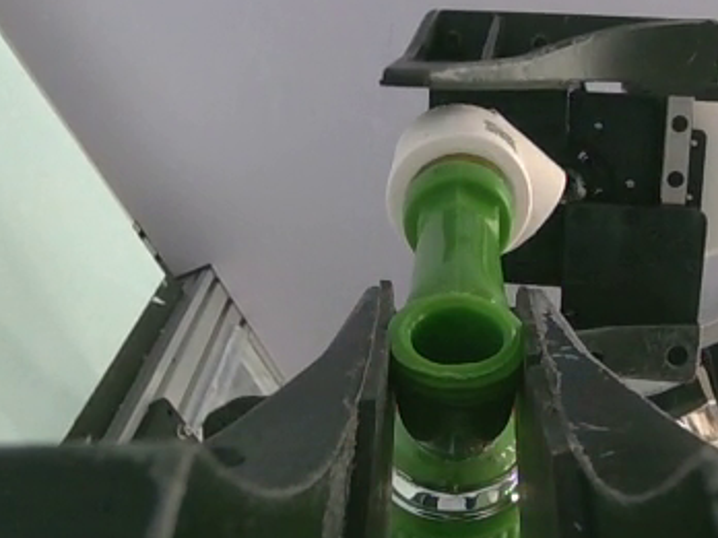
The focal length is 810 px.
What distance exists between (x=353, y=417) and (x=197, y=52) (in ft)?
2.526

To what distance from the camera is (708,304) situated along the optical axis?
2.989ft

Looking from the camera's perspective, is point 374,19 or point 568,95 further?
point 374,19

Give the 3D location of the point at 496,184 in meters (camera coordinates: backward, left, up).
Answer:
(-0.199, -0.035, 0.021)

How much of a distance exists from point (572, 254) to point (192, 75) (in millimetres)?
620

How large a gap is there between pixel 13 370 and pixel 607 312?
47.1 cm

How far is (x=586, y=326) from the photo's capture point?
281 mm

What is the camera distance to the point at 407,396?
126 millimetres

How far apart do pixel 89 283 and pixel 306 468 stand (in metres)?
0.692

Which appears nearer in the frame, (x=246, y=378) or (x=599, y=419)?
(x=599, y=419)

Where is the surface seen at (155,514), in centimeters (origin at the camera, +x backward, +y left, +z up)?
(-3.7, 0.9, -1.1)

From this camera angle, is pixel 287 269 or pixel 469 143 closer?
pixel 469 143

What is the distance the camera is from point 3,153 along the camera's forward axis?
2.256 feet

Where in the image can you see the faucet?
(459, 359)

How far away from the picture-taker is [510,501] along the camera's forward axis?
139mm

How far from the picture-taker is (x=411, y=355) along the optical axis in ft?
0.406

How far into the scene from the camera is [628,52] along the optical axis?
25.1cm

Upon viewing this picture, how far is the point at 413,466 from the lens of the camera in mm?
136
